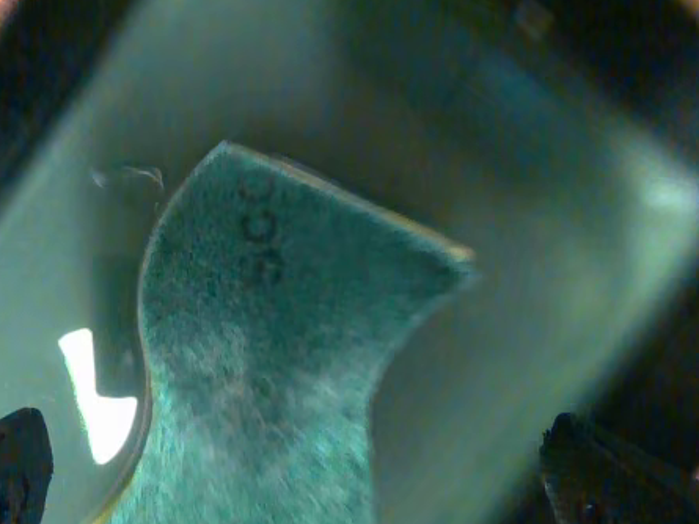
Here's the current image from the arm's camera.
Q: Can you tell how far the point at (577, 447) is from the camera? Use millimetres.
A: It's roughly 90 mm from the lens.
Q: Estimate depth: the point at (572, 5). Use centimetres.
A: Close to 14.3 cm.
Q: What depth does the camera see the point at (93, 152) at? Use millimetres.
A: I'd say 122 mm.
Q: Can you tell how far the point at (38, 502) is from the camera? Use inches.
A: The depth is 3.5 in.
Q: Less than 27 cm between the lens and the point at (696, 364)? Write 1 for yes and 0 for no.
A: 1
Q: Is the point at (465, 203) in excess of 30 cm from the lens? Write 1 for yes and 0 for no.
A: 0
